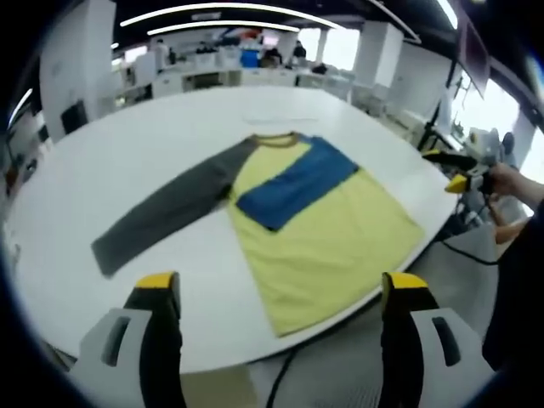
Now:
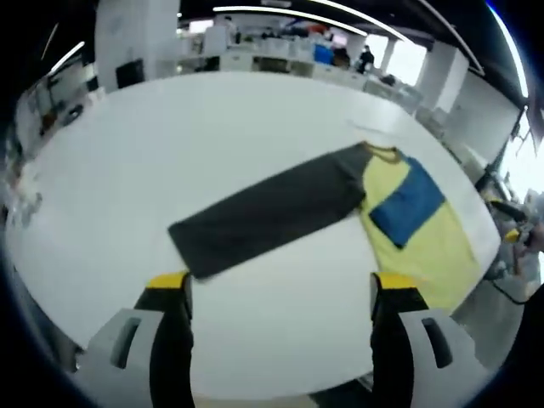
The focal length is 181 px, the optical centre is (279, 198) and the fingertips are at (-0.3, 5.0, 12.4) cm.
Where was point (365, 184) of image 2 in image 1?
[238, 177]
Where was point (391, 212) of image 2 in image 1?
[261, 197]
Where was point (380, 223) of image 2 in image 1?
[247, 211]
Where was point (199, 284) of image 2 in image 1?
[110, 280]
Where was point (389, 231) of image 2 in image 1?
[258, 217]
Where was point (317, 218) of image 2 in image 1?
[179, 219]
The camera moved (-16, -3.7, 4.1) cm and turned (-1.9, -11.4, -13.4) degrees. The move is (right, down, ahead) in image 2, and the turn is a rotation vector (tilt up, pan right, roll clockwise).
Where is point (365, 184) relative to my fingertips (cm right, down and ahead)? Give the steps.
Same point in image 1: (238, 177)
Lens distortion: too large to triangulate
Estimated depth ~ 32.0 cm
Right of the camera ~ 16.4 cm
Down from the camera ~ -2.7 cm
From the fingertips = (right, down, depth) - fingertips = (16.4, -2.7, 32.0) - (-0.3, 5.0, 12.4) = (16.7, -7.7, 19.6) cm
Is that point where the fingertips would close? no
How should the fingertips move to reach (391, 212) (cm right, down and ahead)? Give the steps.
Same point in image 1: (261, 197)
Lens distortion: too large to triangulate
Estimated depth ~ 27.5 cm
Right of the camera ~ 19.7 cm
Down from the camera ~ 2.3 cm
From the fingertips = (right, down, depth) - fingertips = (19.7, 2.3, 27.5) - (-0.3, 5.0, 12.4) = (20.0, -2.7, 15.1) cm
Is that point where the fingertips would close? no
